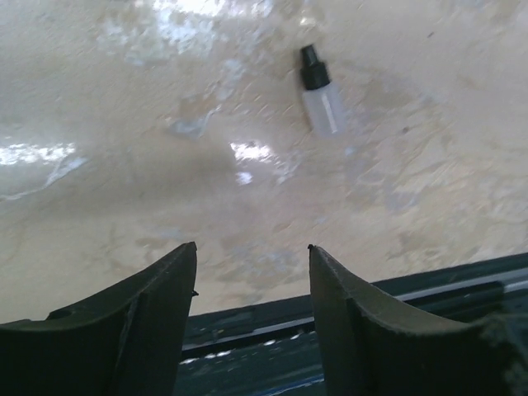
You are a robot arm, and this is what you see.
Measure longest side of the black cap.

approximately 2.4 cm

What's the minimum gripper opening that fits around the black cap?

approximately 1.4 cm

